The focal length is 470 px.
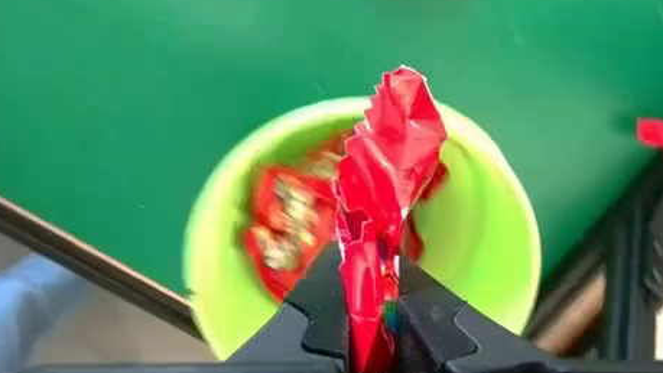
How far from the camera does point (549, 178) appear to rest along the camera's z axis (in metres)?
0.303

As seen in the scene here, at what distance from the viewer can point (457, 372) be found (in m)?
0.056

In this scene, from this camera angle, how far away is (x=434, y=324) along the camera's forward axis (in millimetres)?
68

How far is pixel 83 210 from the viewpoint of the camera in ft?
1.001

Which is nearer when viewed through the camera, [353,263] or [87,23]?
[353,263]

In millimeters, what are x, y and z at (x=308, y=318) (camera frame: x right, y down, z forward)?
(-3, 19, 69)

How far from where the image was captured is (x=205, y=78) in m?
0.279

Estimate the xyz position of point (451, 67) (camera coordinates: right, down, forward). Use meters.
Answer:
(0.071, -0.071, 0.280)

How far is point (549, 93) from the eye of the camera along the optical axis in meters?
0.286

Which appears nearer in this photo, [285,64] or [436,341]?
[436,341]

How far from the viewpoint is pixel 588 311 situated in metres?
0.318

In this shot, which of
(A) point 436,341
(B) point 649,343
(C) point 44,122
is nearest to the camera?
(A) point 436,341

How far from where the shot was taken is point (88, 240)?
0.312 meters

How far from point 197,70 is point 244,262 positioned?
0.122m

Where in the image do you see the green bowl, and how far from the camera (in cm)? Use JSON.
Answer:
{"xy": [488, 207], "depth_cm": 22.1}

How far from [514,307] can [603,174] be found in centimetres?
14.9

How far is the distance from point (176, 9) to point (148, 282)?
18.0cm

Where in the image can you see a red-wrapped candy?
[383, 179]

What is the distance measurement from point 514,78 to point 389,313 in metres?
0.241
